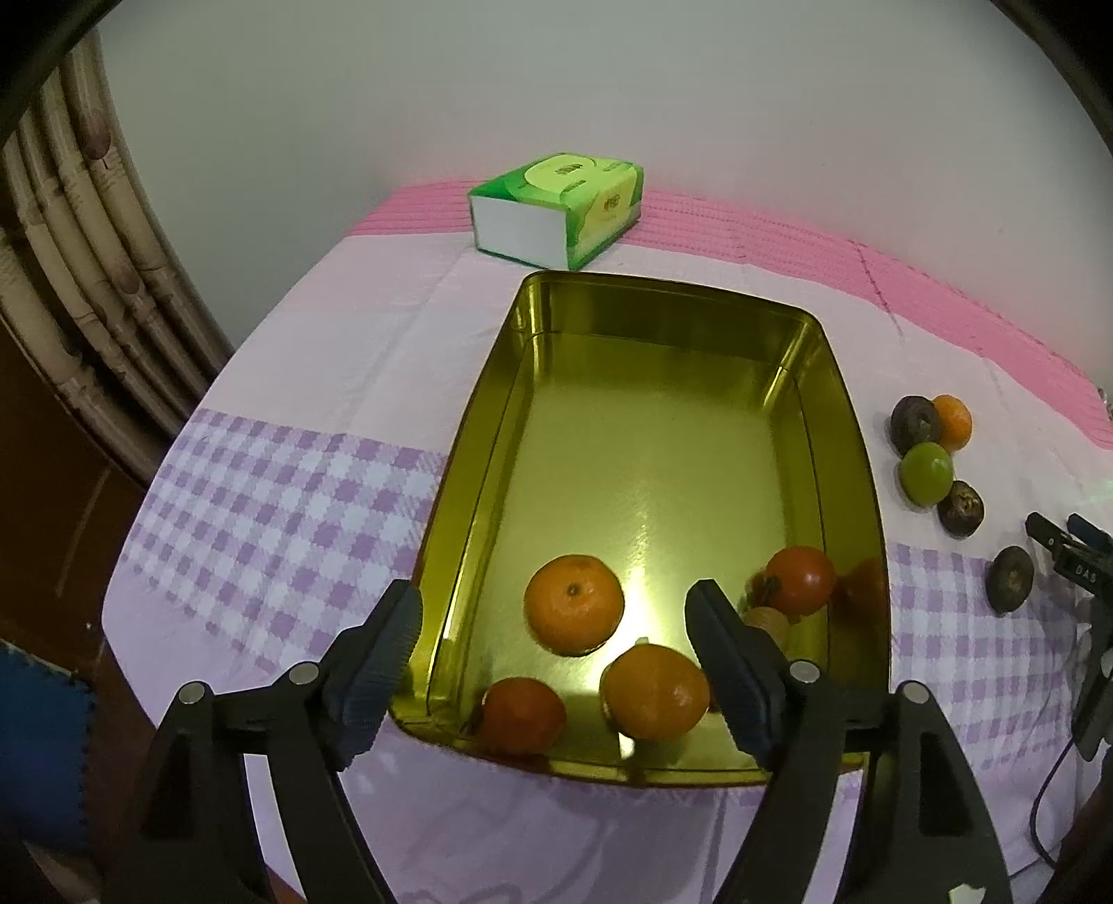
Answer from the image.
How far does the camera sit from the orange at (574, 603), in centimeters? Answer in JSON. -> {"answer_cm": 15.1}
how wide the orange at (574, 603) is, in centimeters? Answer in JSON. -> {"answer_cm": 3.9}
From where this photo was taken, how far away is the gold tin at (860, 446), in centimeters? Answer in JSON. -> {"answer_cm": 15.8}
